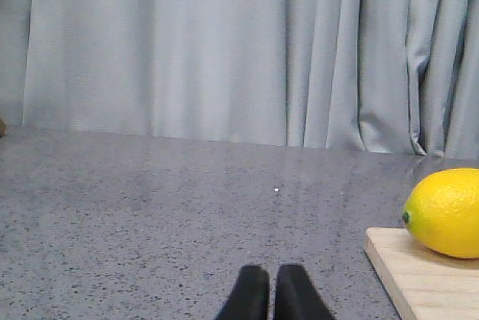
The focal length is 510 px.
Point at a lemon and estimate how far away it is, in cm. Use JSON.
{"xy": [463, 212], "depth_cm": 35.6}
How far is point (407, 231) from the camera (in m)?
0.424
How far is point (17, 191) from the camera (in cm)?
49.7
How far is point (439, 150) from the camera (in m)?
0.760
